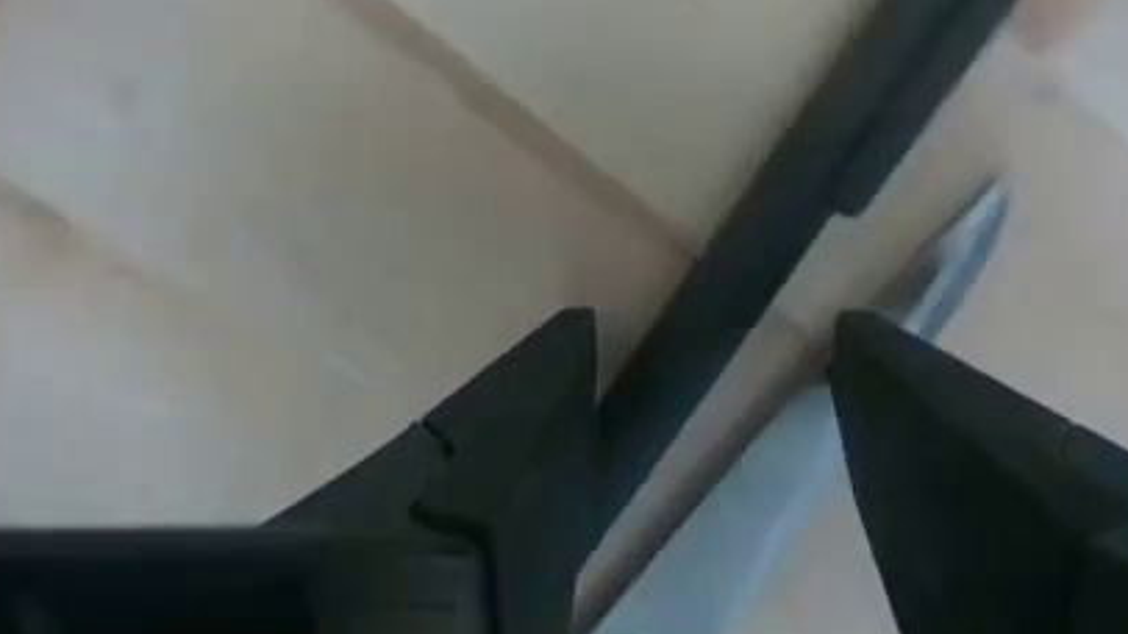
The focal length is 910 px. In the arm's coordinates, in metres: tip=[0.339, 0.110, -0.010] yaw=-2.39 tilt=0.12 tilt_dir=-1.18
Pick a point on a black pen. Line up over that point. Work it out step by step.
Black pen: pixel (857, 140)
Where the gripper would land: (714, 334)
Offset right in the image ≈ 0.016 m
Offset up in the image ≈ 0.023 m
Image right, in the arm's axes = (cos(yaw), sin(yaw)) = (cos(-2.39), sin(-2.39)) = (-0.731, -0.683)
Image up, in the arm's axes = (-sin(yaw), cos(yaw)) = (0.683, -0.731)
Move = offset right × image right + offset up × image up = 0.016 × (-0.731, -0.683) + 0.023 × (0.683, -0.731) = (0.004, -0.028) m
Target = tip + move = (0.339, 0.110) + (0.004, -0.028) = (0.343, 0.082) m
Distance to move = √(0.004² + (-0.028)²) = 0.028 m
Lined up already (within 0.02 m)? 0.028 ≥ 0.02, so no
